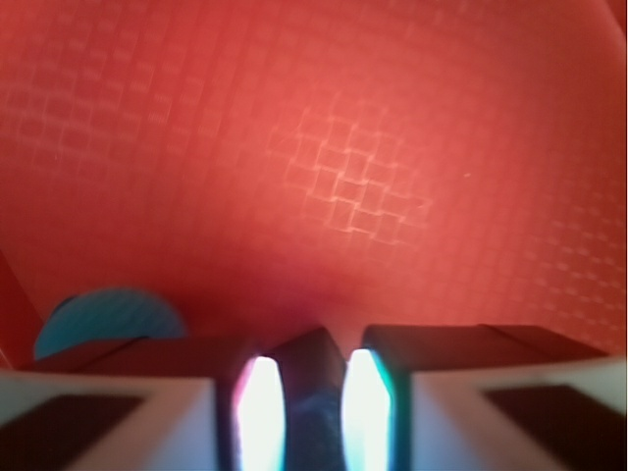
**Question:** Tell me how far into the scene the surface at column 218, row 159 sits, measured from the camera.
**Answer:** 0.111 m

**Question:** What depth would a depth sensor at the camera report for the surface at column 472, row 211?
**Answer:** 0.125 m

**Question:** is the surface at column 45, row 35 closer than 0.24 m to the camera
**Answer:** Yes

